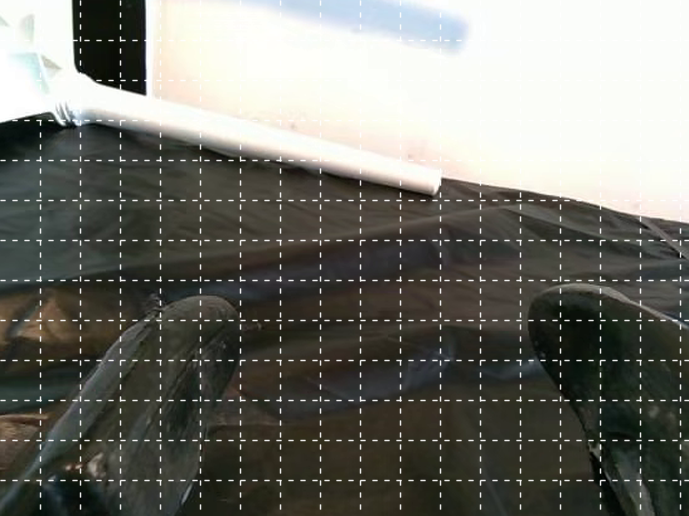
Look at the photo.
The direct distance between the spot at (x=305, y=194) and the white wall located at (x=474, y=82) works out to 11 in.
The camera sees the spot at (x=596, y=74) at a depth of 22 in.
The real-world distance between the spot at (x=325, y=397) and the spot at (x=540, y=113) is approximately 19 in.
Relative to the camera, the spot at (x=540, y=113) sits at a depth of 22 in.
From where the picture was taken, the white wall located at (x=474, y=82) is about 22 in away.
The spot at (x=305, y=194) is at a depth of 16 in.
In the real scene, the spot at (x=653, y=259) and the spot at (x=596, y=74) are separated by 10 in, point to point.
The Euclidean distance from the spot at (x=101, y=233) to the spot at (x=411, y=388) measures 8 in.
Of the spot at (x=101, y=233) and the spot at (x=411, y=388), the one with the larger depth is the spot at (x=101, y=233).
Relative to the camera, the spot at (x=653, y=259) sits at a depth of 16 in.
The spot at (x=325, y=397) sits 8 in from the camera.
